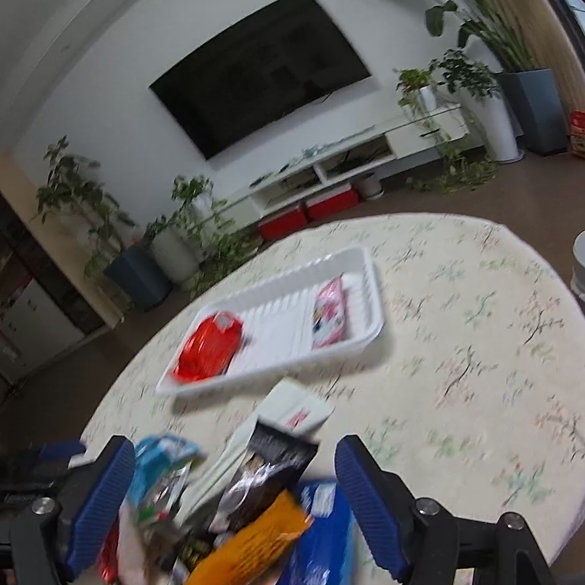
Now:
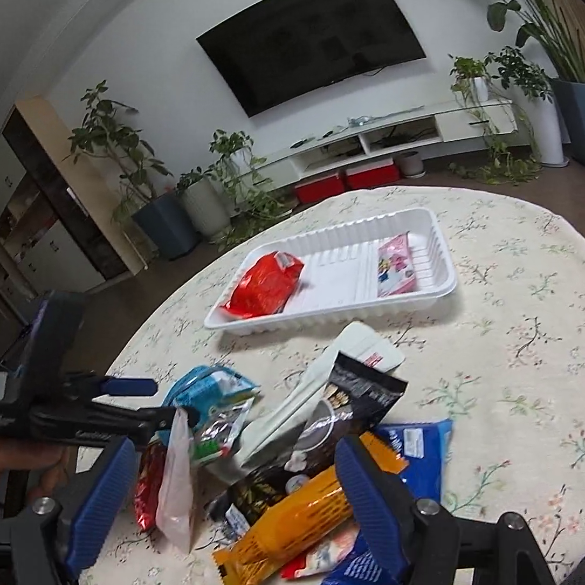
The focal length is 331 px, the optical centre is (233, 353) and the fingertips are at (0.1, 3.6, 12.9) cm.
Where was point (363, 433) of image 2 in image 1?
[280, 492]
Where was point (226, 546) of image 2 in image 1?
out of view
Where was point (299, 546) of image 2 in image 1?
out of view
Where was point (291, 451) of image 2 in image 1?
[215, 514]
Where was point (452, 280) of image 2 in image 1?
[378, 323]
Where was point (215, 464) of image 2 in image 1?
[160, 525]
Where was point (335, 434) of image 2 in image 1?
[251, 498]
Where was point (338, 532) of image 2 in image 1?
[263, 579]
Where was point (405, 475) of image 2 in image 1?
[310, 533]
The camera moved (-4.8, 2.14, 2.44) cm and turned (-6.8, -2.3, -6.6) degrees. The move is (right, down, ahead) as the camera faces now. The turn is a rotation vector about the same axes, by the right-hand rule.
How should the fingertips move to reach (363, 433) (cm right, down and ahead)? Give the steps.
Match in image 1: (280, 492)
Lens distortion: too large to triangulate
Depth by eye ≈ 18.4 cm
Right of the camera ≈ 7.8 cm
Down from the camera ≈ 4.8 cm
Offset = (right, down, depth) − fingertips = (7.8, 4.8, 18.4) − (0.1, 3.6, 12.9) = (7.7, 1.2, 5.5) cm
Between the fingers? no
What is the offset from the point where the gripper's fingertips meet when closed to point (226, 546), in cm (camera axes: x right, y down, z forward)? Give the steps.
Match in image 1: out of view, so can't triangulate
Depth by eye ≈ 18.6 cm
Right of the camera ≈ -0.4 cm
Down from the camera ≈ 12.4 cm
Offset = (right, down, depth) − fingertips = (-0.4, 12.4, 18.6) − (0.1, 3.6, 12.9) = (-0.5, 8.8, 5.7) cm
Between the fingers? no
